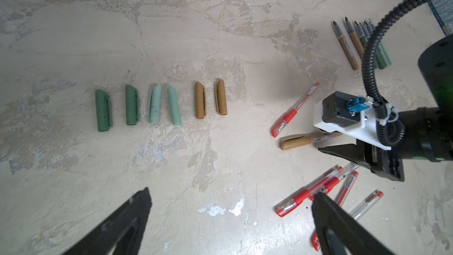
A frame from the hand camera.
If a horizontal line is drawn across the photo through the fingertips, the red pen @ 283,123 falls above it.
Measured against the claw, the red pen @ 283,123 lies right.
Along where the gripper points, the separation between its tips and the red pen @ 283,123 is 20.0 cm.
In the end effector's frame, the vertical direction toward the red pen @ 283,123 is down.
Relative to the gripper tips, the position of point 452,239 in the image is lower.
